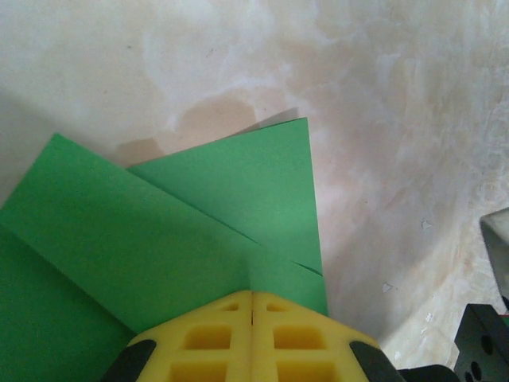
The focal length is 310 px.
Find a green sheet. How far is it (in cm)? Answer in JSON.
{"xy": [151, 258], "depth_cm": 6.9}
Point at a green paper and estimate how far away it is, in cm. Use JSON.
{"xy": [250, 179], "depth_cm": 8.6}
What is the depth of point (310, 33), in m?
0.099
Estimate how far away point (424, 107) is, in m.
0.164
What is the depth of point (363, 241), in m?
0.139
